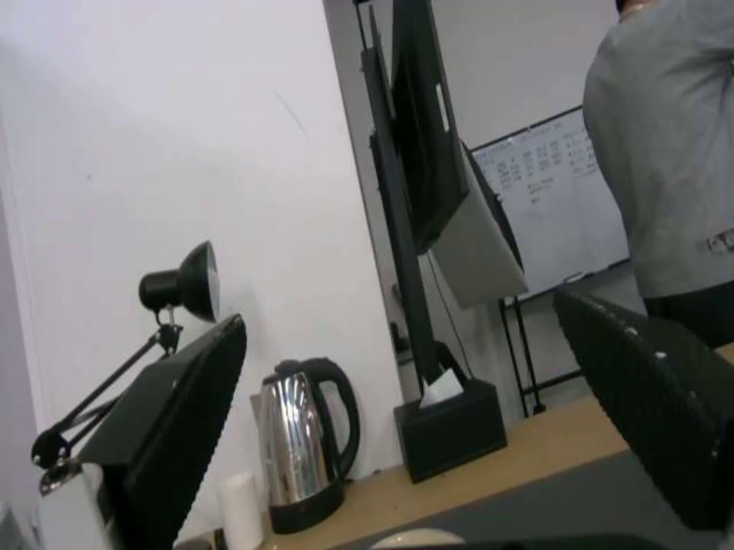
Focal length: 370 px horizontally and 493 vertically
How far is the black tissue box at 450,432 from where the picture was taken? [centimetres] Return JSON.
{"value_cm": 72.5}
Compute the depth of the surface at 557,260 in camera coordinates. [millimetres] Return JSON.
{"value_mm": 2682}
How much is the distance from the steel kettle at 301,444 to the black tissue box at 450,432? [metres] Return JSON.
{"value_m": 0.288}
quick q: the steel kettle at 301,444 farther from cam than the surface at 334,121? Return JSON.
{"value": false}
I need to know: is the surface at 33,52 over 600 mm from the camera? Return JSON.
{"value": true}
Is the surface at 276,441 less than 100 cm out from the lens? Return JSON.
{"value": true}
